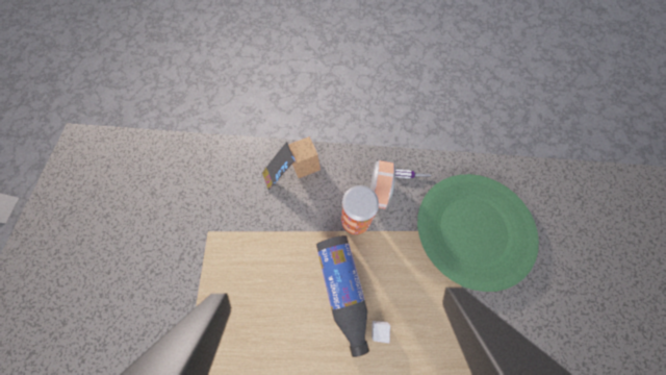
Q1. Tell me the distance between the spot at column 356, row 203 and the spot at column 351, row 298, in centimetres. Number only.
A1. 15.2

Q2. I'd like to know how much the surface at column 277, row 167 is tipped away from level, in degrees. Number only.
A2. 49

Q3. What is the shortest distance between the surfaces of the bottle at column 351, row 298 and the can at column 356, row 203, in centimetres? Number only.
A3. 1.1

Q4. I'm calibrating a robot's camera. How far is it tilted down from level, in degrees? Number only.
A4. 70

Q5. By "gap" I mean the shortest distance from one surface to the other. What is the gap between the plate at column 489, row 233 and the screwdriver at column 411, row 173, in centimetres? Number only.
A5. 2.0

